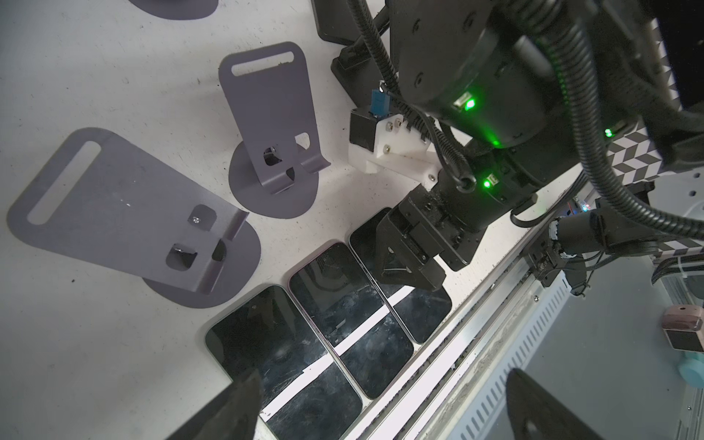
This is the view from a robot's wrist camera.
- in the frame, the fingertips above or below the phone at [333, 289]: below
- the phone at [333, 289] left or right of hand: left
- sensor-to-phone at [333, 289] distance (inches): 10
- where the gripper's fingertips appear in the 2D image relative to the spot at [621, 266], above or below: below
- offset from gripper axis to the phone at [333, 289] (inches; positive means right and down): [-2, 3]
